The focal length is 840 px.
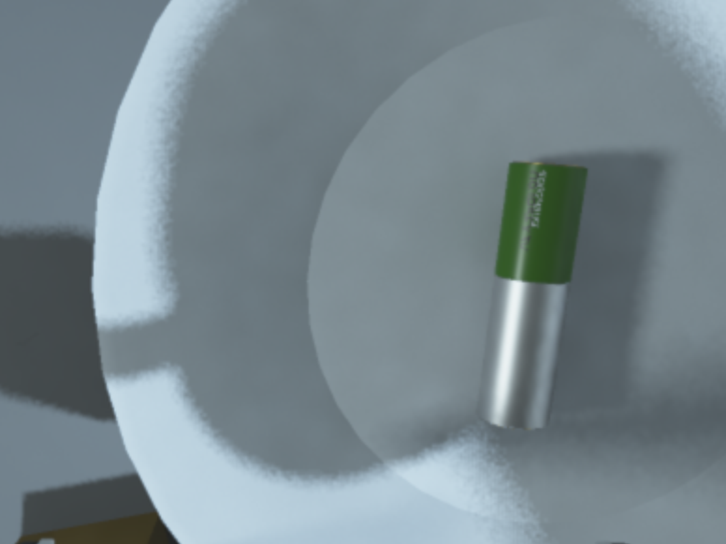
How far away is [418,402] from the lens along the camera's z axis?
17.4 cm

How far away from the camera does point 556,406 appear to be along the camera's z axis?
6.93 inches

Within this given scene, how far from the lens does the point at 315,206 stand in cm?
16.6

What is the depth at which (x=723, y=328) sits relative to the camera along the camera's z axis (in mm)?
176

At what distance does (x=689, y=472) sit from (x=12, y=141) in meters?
0.156

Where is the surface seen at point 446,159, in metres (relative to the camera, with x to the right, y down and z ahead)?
(0.016, -0.021, 0.168)

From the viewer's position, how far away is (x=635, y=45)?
0.550 feet

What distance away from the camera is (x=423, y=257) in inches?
6.68

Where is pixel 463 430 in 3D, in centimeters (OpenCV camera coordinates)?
(2.1, 3.4, 17.5)

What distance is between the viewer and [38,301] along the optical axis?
0.169 meters

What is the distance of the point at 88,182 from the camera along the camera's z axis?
6.56 inches
